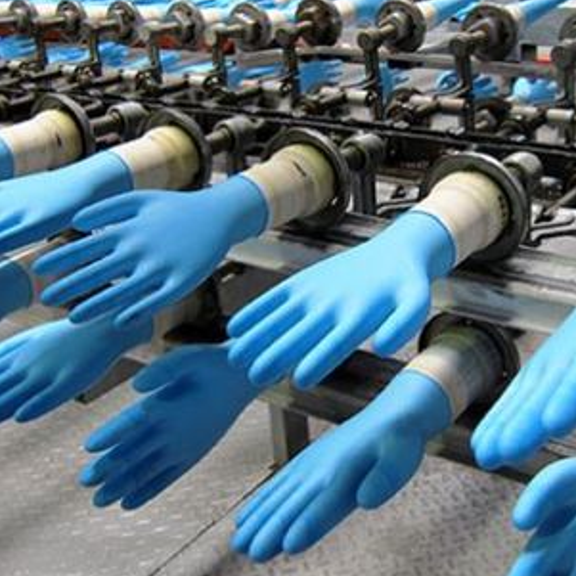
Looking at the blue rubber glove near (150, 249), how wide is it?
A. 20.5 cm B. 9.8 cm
B
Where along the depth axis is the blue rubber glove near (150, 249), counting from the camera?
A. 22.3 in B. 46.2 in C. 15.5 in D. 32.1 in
B
